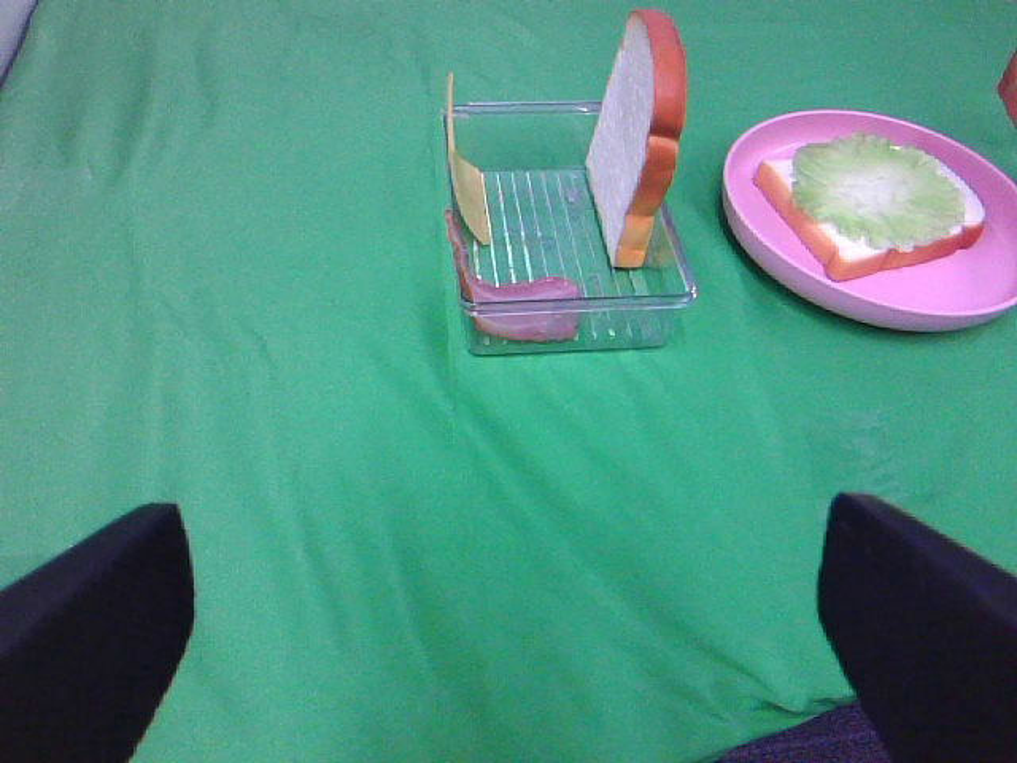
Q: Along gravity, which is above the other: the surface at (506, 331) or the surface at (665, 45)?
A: The surface at (665, 45).
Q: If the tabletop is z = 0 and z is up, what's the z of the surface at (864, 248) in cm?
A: 2.4 centimeters.
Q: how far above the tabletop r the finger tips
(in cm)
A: 24.2 centimeters.
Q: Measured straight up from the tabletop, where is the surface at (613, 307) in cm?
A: 4.1 centimeters.
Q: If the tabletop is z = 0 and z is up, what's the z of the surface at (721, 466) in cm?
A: 0.0 centimeters.
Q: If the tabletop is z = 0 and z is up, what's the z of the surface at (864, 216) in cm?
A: 3.1 centimeters.
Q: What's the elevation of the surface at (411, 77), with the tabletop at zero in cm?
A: 0.0 centimeters.
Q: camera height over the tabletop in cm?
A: 35.5 centimeters.
